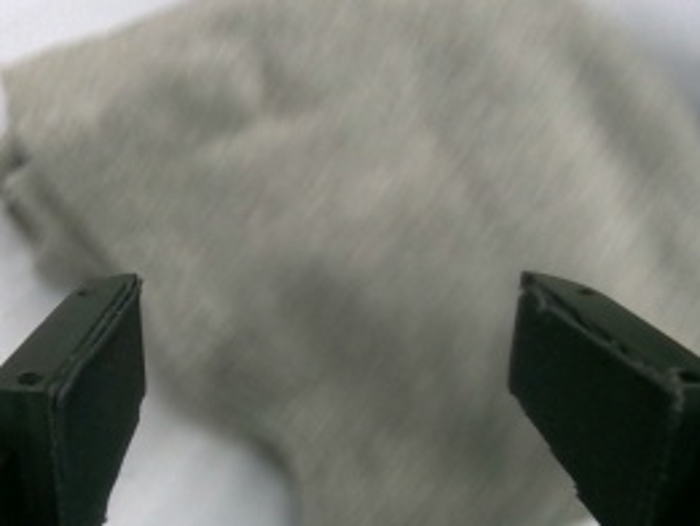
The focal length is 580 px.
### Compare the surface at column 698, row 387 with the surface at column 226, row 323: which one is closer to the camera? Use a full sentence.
Of the surface at column 698, row 387 and the surface at column 226, row 323, the lower depth value goes to the surface at column 698, row 387.

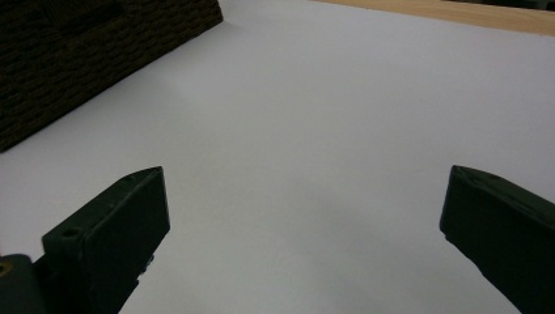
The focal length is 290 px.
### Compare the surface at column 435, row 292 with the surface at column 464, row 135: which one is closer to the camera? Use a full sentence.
Of the surface at column 435, row 292 and the surface at column 464, row 135, the lower depth value goes to the surface at column 435, row 292.

